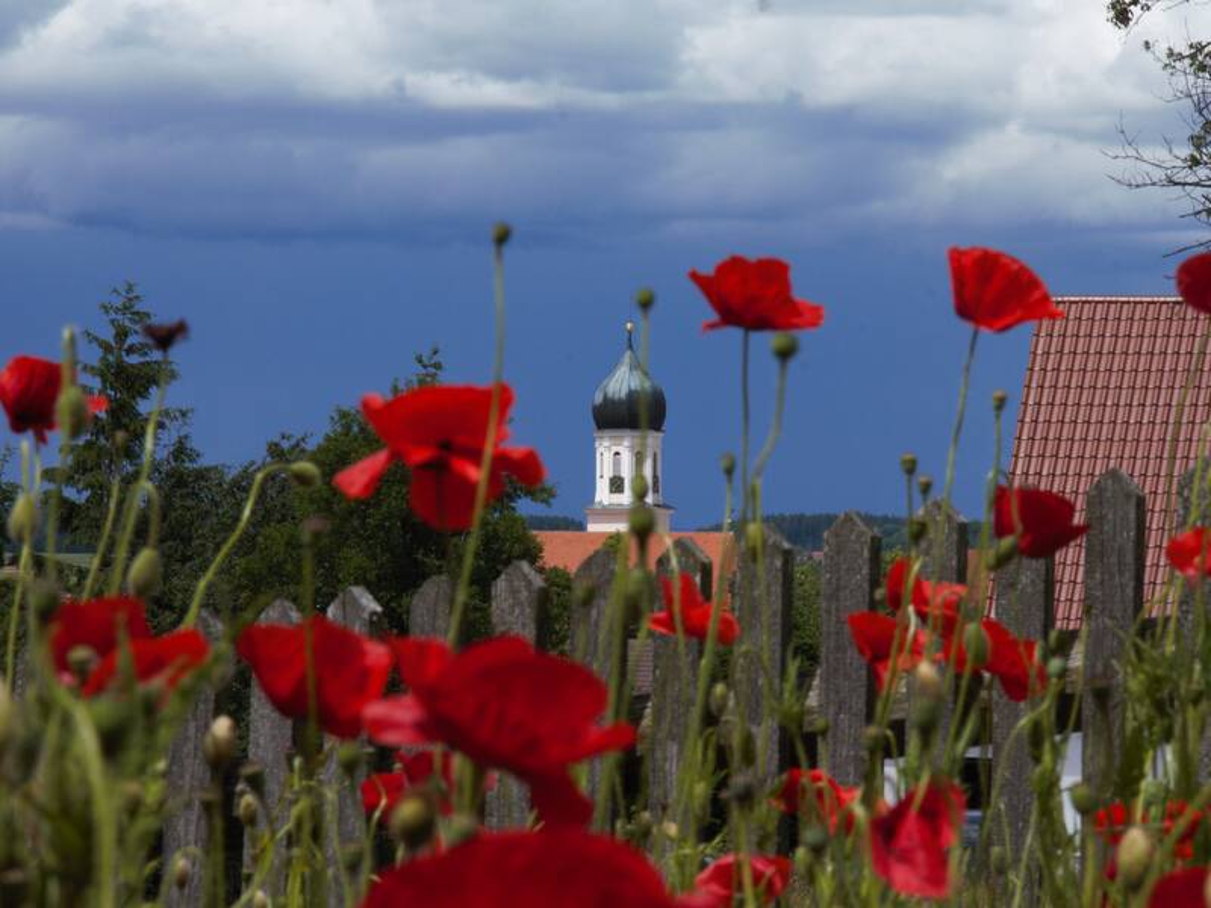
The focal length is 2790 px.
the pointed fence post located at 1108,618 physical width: 0.08 m.
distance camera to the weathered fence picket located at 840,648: 4.46 m.
